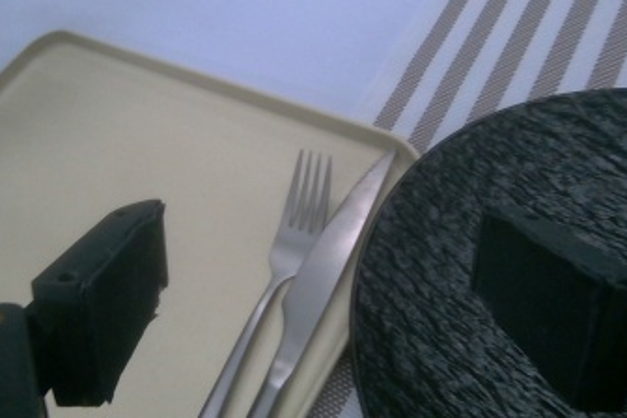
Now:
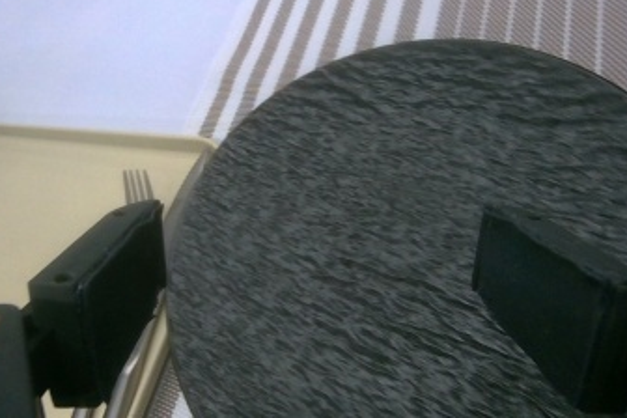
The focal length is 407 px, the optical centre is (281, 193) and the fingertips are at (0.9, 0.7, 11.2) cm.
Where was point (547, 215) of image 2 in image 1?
out of view
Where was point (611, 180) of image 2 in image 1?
out of view
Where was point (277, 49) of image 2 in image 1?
[480, 54]
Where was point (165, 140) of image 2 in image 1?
[339, 123]
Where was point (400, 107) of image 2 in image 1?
out of view
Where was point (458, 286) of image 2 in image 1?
out of view
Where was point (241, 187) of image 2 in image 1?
[449, 209]
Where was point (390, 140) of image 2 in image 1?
out of view
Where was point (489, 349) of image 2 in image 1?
out of view
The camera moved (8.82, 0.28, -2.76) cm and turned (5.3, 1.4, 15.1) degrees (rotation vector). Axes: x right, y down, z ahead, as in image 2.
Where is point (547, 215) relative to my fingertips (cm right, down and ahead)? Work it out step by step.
Match in image 1: out of view, so can't triangulate
Estimated depth ≈ 15.1 cm
Right of the camera = (x − centre x) × depth ÷ focal length = (547 − 281) × 15.1 ÷ 407 = 9.9 cm
Down from the camera = (y − centre y) × depth ÷ focal length = (215 − 193) × 15.1 ÷ 407 = 0.8 cm
Offset = (right, down, depth) − fingertips = (9.9, 0.8, 15.1) − (0.9, 0.7, 11.2) = (9.0, 0.1, 3.9) cm
Between the fingers? no
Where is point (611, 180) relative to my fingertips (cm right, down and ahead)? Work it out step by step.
Match in image 1: out of view, so can't triangulate
Estimated depth ≈ 14.3 cm
Right of the camera = (x − centre x) × depth ÷ focal length = (611 − 281) × 14.3 ÷ 407 = 11.6 cm
Down from the camera = (y − centre y) × depth ÷ focal length = (180 − 193) × 14.3 ÷ 407 = -0.5 cm
Offset = (right, down, depth) − fingertips = (11.6, -0.5, 14.3) − (0.9, 0.7, 11.2) = (10.7, -1.2, 3.1) cm
Between the fingers? no
